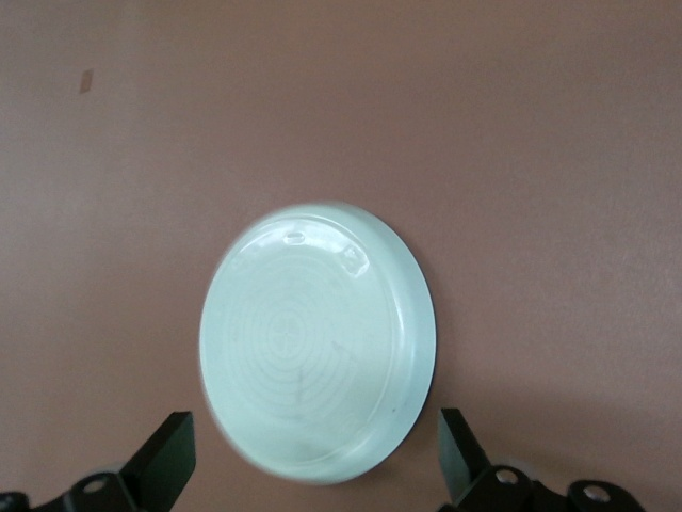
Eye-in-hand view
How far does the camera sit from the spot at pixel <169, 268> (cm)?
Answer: 36.3 cm
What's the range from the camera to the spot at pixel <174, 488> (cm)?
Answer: 13.2 cm
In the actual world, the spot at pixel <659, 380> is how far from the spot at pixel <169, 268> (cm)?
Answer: 35.0 cm
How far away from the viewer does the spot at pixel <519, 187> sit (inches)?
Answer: 9.1 in
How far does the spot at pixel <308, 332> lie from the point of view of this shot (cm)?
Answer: 25.6 cm
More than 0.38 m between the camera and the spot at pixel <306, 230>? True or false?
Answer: false
